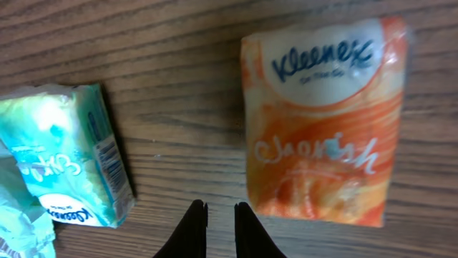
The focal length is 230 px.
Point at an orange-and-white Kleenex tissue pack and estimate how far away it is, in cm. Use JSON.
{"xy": [323, 74], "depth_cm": 7.2}
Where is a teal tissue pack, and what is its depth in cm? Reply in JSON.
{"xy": [58, 137], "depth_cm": 10.0}
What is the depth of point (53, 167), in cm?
10.7
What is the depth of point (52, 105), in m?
0.097
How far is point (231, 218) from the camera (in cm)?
13.5
